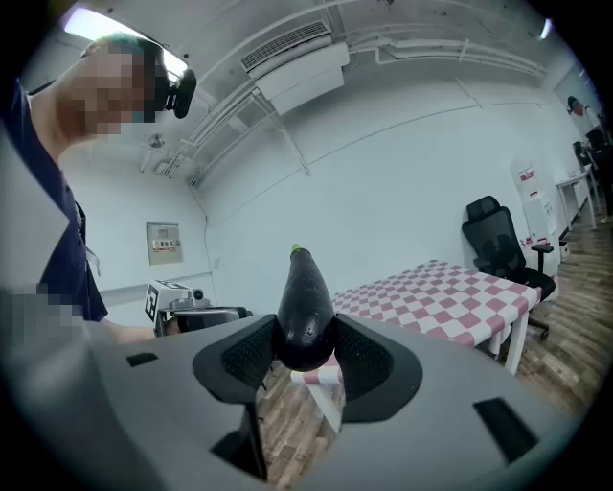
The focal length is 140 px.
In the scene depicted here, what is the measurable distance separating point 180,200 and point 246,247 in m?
1.35

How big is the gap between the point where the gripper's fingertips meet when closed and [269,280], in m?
1.65

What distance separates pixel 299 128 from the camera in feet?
4.97

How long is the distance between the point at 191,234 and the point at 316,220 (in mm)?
1822

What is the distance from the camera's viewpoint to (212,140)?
166.1cm

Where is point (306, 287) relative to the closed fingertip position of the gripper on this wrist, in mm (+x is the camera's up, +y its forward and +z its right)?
(18, 7, 7)

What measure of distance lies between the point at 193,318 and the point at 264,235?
5.155 feet

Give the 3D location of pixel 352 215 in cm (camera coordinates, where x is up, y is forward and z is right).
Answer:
(27.7, 132.8, 44.8)

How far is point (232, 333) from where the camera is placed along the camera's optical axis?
0.07 meters

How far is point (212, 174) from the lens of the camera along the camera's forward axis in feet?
6.68

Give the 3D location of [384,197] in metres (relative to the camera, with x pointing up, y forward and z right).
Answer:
(0.443, 1.223, 0.736)

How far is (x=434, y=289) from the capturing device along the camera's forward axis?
2.104ft

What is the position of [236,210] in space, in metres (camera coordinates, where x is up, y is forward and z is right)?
(0.465, 1.846, -0.961)

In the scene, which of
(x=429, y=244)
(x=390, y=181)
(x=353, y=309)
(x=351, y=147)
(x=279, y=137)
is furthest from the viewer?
(x=279, y=137)

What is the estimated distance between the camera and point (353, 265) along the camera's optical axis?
132.9cm

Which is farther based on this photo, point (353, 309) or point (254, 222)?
point (254, 222)

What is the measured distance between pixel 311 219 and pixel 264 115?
5.283 feet

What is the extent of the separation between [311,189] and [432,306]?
139.6cm

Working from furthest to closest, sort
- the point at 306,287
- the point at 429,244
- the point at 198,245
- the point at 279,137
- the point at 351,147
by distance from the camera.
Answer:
1. the point at 198,245
2. the point at 279,137
3. the point at 351,147
4. the point at 429,244
5. the point at 306,287

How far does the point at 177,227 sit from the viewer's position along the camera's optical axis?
1630mm

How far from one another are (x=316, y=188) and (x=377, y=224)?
716mm

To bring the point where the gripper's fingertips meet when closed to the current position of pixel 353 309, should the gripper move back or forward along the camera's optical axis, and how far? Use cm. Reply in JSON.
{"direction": "forward", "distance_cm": 78.1}

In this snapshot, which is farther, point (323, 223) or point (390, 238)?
point (323, 223)

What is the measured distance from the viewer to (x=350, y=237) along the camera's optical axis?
4.396 feet

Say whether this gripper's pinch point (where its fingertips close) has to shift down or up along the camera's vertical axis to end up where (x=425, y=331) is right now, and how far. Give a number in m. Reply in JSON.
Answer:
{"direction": "down", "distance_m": 0.277}

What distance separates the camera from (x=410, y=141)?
1097mm
